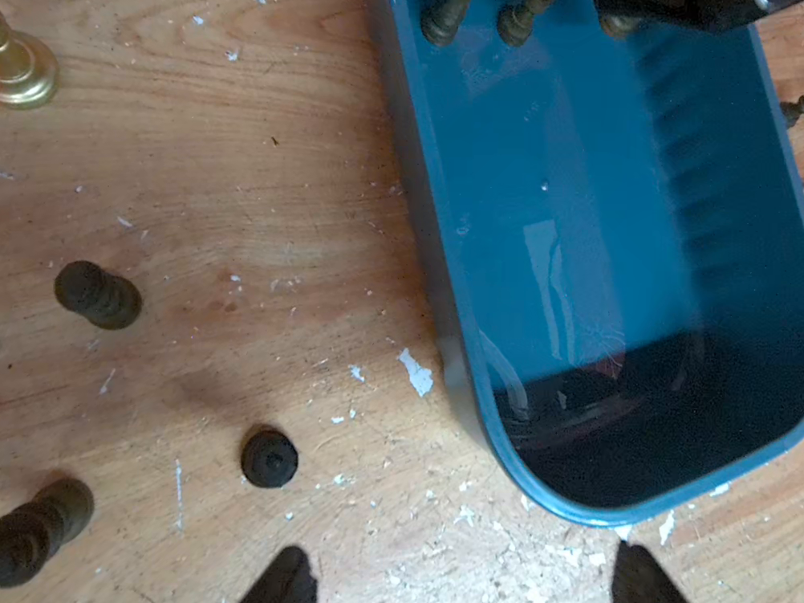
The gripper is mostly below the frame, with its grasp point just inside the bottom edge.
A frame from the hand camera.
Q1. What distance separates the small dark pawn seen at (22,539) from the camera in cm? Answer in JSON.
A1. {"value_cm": 13.2}

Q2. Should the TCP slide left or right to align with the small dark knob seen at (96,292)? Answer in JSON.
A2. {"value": "left"}

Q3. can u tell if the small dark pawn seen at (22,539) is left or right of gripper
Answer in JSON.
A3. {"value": "left"}

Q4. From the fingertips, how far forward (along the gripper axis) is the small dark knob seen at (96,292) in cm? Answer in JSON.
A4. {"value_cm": 6.9}

